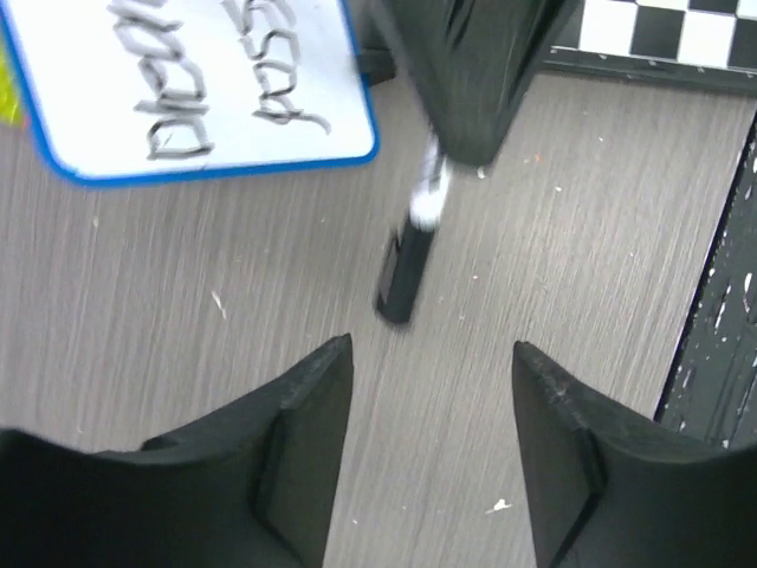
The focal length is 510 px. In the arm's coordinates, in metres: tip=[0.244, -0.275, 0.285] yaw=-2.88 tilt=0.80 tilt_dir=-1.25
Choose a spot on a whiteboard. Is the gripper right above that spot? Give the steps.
Whiteboard: at (182, 89)
Where the gripper would land: (454, 285)
Offset right in the picture ≈ -0.148 m
Offset up in the picture ≈ 0.117 m
Picture right, in the arm's axes = (cos(yaw), sin(yaw)) = (cos(-2.88), sin(-2.88)) = (-0.966, -0.259)
Picture up, in the arm's axes = (-sin(yaw), cos(yaw)) = (0.259, -0.966)
Move = offset right * picture right + offset up * picture up = -0.148 * (-0.966, -0.259) + 0.117 * (0.259, -0.966) = (0.173, -0.075) m
Target = tip + move = (0.244, -0.275) + (0.173, -0.075) = (0.417, -0.350) m
Length of the move = sqrt(0.173^2 + (-0.075)^2) = 0.189 m
Lined up (within 0.02 m)? 0.189 >= 0.02, so no
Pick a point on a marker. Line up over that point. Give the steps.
Marker: at (408, 249)
Where the gripper would land: (454, 285)
Offset right in the picture ≈ -0.008 m
Offset up in the picture ≈ 0.029 m
Picture right, in the arm's axes = (cos(yaw), sin(yaw)) = (cos(-2.88), sin(-2.88)) = (-0.966, -0.259)
Picture up, in the arm's axes = (-sin(yaw), cos(yaw)) = (0.259, -0.966)
Move = offset right * picture right + offset up * picture up = -0.008 * (-0.966, -0.259) + 0.029 * (0.259, -0.966) = (0.015, -0.026) m
Target = tip + move = (0.244, -0.275) + (0.015, -0.026) = (0.259, -0.301) m
Length of the move = sqrt(0.015^2 + (-0.026)^2) = 0.030 m
Lined up already (within 0.02 m)? 0.030 >= 0.02, so no
